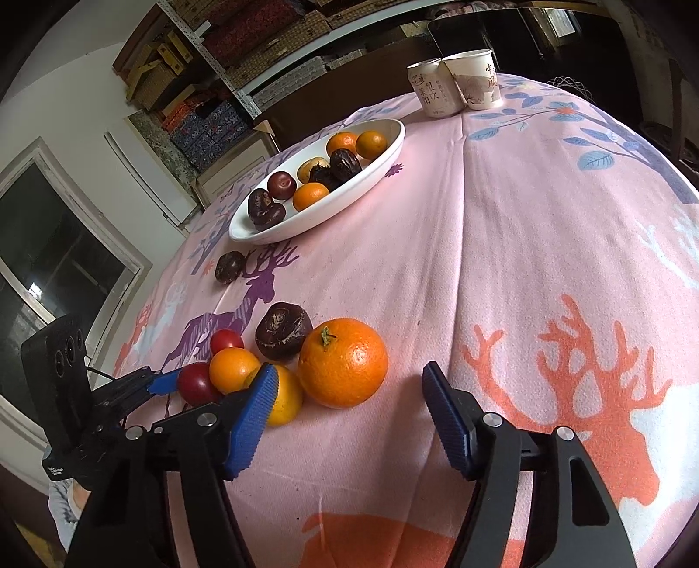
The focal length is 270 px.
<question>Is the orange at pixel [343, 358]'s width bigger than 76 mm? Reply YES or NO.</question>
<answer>NO</answer>
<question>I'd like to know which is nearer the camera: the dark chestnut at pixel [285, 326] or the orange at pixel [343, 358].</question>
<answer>orange</answer>
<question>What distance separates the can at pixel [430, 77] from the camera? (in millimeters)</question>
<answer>262</answer>
